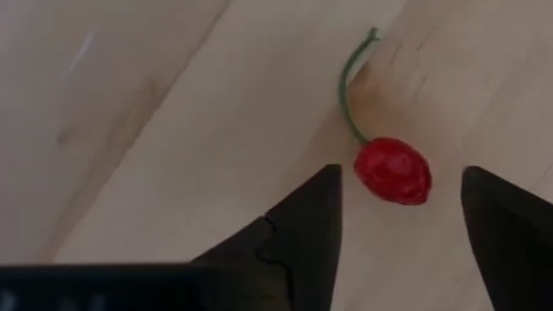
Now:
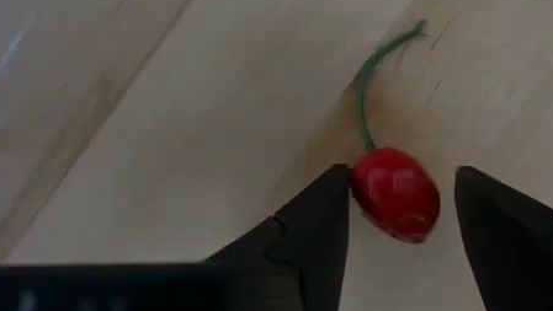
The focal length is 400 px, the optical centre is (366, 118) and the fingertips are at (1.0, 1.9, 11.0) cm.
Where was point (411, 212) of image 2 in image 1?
[407, 183]
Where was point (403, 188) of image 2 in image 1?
[398, 167]
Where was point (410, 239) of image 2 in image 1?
[407, 203]
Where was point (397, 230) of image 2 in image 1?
[394, 198]
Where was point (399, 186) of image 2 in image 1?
[394, 165]
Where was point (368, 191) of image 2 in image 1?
[367, 171]
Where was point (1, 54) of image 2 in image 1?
[70, 61]
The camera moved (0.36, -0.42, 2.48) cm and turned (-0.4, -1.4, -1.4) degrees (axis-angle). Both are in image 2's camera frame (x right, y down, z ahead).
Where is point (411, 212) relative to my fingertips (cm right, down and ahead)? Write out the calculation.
Same point in image 1: (407, 183)
Lens distortion: small
Corrected for the turn = (407, 183) rotated by (0.4, 1.4, 1.4) degrees = (415, 181)
Disparity in y = 181 − 212 = -31 px
Pixels from centre = 181 − 118 = 63 px
Depth = (focal length × move down − pixels from centre × move ahead) / disparity = (400 × (-0.42) − 63 × 2.48) / (-31) = (-168 − 156.24) / (-31) = -324.24 / (-31) = 10.5 cm
Right of the camera = (x − centre x) × depth / focal length = (411 − 366) × 10.5 / 400 = 1.2 cm
Down from the camera = (y − centre y) × depth / focal length = (212 − 118) × 10.5 / 400 = 2.5 cm
Offset = (right, down, depth) − fingertips = (1.2, 2.5, 10.5) − (1.0, 1.9, 11.0) = (0.2, 0.6, -0.5) cm
Between the fingers? yes
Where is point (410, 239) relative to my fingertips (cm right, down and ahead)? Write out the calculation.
Same point in image 1: (407, 203)
Lens distortion: small
Corrected for the turn = (407, 203) rotated by (0.4, 1.4, 1.4) degrees = (415, 201)
Disparity in y = 201 − 239 = -38 px
Pixels from centre = 201 − 118 = 83 px
Depth = (focal length × move down − pixels from centre × move ahead) / disparity = (400 × (-0.42) − 83 × 2.48) / (-38) = (-168 − 205.84) / (-38) = -373.84 / (-38) = 9.8 cm
Right of the camera = (x − centre x) × depth / focal length = (410 − 366) × 9.8 / 400 = 1.1 cm
Down from the camera = (y − centre y) × depth / focal length = (239 − 118) × 9.8 / 400 = 3.0 cm
Offset = (right, down, depth) − fingertips = (1.1, 3.0, 9.8) − (1.0, 1.9, 11.0) = (0.1, 1.1, -1.2) cm
Between the fingers? yes
